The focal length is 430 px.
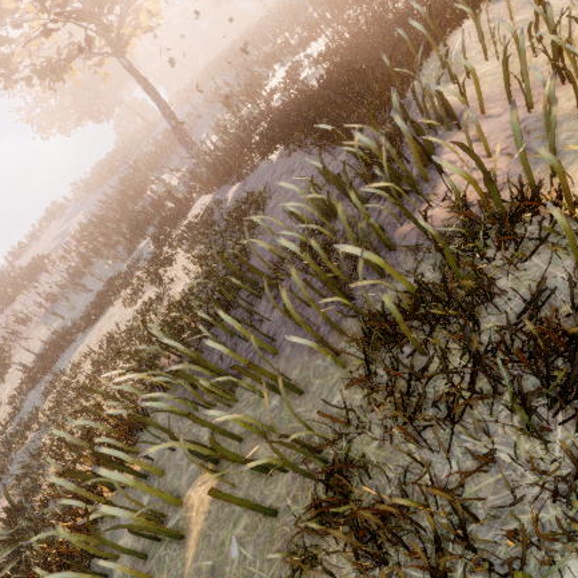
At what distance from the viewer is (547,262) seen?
3537 millimetres

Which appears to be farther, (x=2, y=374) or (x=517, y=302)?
(x=2, y=374)

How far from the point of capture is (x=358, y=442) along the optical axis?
3731mm

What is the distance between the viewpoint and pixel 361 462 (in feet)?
11.7

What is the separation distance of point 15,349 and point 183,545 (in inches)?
942

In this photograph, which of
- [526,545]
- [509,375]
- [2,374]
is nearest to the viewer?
[526,545]

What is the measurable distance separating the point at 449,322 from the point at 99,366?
1155cm

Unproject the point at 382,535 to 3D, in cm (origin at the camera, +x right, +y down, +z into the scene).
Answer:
(59, 153, 267)

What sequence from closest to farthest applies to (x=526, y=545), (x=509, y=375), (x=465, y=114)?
(x=526, y=545) < (x=509, y=375) < (x=465, y=114)

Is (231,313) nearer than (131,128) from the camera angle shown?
Yes

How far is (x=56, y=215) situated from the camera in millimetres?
50063

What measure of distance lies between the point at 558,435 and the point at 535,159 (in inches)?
127

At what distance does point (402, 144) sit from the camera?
636 centimetres

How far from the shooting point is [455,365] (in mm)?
3460

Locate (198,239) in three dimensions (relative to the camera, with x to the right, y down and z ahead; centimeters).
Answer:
(-282, -160, 1398)

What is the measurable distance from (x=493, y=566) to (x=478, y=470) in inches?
20.4

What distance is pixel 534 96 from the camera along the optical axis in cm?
567

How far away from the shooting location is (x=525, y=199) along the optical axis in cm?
399

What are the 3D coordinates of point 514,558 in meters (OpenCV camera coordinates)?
(1.14, 1.35, 2.09)

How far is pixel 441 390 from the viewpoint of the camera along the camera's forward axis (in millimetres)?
3402

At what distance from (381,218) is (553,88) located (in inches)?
101

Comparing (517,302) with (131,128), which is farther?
(131,128)

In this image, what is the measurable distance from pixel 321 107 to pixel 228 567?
35.8ft
